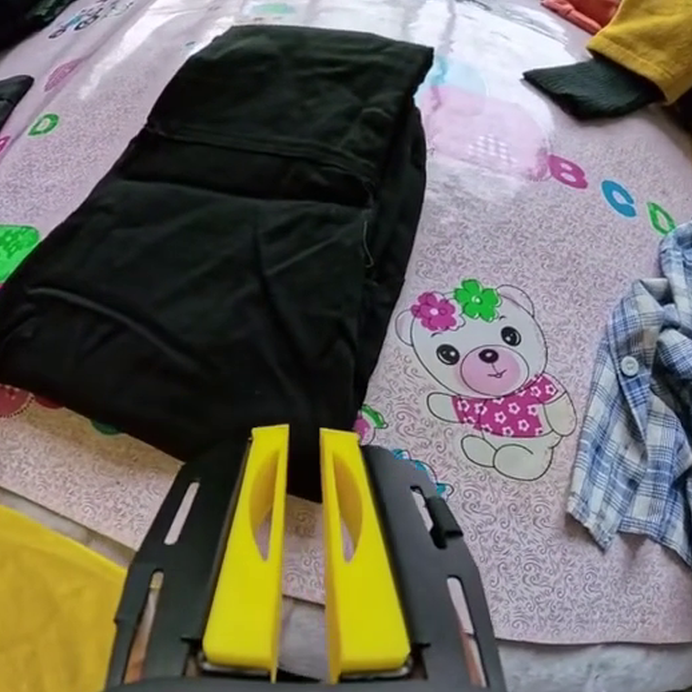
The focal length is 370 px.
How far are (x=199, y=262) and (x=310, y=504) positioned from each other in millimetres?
174

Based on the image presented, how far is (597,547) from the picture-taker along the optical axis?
0.704 feet

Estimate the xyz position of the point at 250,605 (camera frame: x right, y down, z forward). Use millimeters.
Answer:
(-17, 47, 55)

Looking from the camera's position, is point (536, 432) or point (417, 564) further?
point (536, 432)

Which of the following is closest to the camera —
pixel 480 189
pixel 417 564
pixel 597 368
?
pixel 417 564

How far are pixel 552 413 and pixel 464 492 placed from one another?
0.090 m

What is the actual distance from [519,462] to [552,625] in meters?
0.122

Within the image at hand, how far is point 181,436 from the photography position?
0.683ft

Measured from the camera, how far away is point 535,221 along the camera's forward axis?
31.3 centimetres

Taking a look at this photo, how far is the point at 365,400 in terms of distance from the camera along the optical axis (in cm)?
24.9

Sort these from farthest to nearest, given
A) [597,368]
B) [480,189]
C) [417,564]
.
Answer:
[480,189] → [597,368] → [417,564]

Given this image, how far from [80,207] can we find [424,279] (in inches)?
11.01

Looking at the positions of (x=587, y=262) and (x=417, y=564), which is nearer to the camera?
(x=417, y=564)

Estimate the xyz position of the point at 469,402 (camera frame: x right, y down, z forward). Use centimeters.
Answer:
(8.7, 3.7, 25.2)

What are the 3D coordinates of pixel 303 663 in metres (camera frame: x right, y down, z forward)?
(-0.023, 0.213, 0.190)

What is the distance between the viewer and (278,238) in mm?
237

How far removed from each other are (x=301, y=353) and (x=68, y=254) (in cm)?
19.3

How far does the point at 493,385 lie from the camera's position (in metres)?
0.257

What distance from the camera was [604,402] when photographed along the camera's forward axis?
25.0 centimetres

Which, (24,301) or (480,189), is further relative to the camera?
(480,189)

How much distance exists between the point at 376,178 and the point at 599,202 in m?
0.247

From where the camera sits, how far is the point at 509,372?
262 mm

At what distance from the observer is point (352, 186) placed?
252mm
